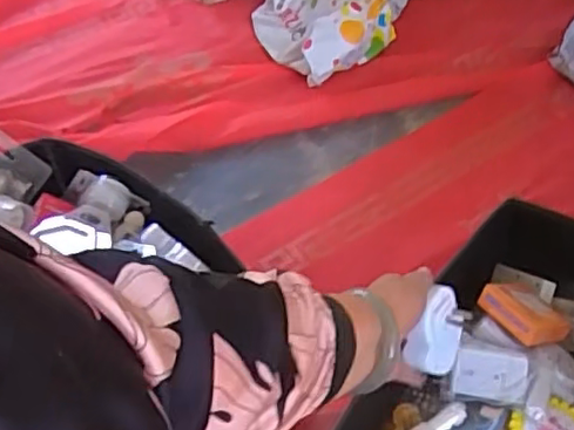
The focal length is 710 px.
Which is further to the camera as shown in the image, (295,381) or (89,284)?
(295,381)

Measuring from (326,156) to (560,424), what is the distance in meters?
0.613

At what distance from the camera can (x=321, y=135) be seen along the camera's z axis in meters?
1.202

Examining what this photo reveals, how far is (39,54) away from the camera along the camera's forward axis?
1.440m

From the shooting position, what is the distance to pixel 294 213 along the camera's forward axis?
1093 millimetres

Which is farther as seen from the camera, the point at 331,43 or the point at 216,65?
the point at 216,65

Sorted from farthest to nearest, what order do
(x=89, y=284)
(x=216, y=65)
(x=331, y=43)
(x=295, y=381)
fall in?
(x=216, y=65)
(x=331, y=43)
(x=295, y=381)
(x=89, y=284)

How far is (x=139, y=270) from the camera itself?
1.138 ft

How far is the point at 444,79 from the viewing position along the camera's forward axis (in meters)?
1.230

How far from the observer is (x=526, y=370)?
68.4cm

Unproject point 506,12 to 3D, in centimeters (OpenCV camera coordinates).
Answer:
(42.3, -39.1, 132.4)

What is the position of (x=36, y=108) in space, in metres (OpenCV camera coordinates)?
(-0.450, -0.196, 1.308)

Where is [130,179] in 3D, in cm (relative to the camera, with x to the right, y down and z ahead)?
(-19.4, -4.6, 90.9)

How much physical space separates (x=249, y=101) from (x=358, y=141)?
0.216 meters

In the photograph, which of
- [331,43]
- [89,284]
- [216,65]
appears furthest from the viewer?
[216,65]

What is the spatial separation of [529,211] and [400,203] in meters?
0.297

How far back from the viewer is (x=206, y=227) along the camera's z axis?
0.847 metres

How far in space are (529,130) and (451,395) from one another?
59.3 centimetres

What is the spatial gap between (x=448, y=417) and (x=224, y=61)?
0.873 metres

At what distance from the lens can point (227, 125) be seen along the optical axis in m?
1.222

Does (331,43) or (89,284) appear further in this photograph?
(331,43)

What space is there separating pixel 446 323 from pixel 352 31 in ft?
2.340

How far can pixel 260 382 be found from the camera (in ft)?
1.328
